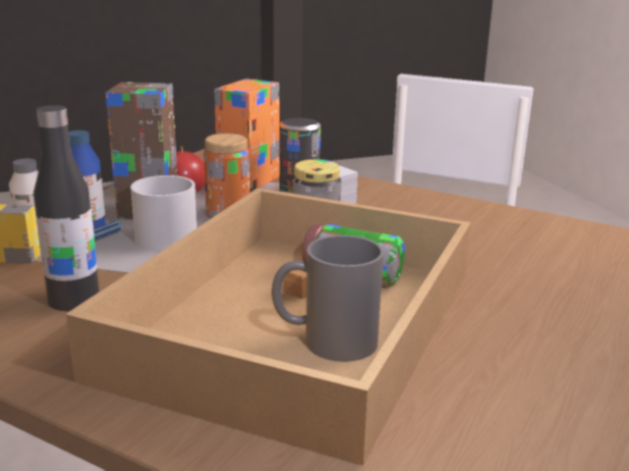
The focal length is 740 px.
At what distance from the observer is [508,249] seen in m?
1.049

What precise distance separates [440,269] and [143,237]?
1.404ft

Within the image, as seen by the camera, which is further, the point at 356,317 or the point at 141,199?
the point at 141,199

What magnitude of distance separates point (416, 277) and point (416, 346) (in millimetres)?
215

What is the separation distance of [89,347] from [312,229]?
33.6cm

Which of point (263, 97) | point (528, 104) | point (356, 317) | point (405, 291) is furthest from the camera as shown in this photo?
point (528, 104)

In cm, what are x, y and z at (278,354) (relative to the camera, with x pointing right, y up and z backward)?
(-3.7, -12.5, -77.6)

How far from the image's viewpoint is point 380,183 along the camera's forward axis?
1.303 m

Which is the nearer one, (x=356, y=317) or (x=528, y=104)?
(x=356, y=317)

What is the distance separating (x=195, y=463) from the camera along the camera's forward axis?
624mm

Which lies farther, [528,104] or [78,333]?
[528,104]

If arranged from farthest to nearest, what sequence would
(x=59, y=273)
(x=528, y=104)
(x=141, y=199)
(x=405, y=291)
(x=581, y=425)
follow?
(x=528, y=104) > (x=141, y=199) > (x=405, y=291) > (x=59, y=273) > (x=581, y=425)

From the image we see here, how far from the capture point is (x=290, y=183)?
120.7 cm

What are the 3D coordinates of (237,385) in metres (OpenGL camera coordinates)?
(-0.067, -0.131, -0.648)

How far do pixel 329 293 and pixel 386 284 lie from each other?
0.604ft

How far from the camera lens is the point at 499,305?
89.4 centimetres

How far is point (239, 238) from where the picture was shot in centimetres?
99.2

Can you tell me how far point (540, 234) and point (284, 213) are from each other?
386mm

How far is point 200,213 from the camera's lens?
1153mm

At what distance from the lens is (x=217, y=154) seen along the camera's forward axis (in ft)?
3.554

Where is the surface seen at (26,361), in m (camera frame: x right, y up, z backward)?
(-0.296, -0.129, -0.762)

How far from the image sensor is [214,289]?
35.79 inches

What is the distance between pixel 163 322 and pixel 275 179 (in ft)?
1.742
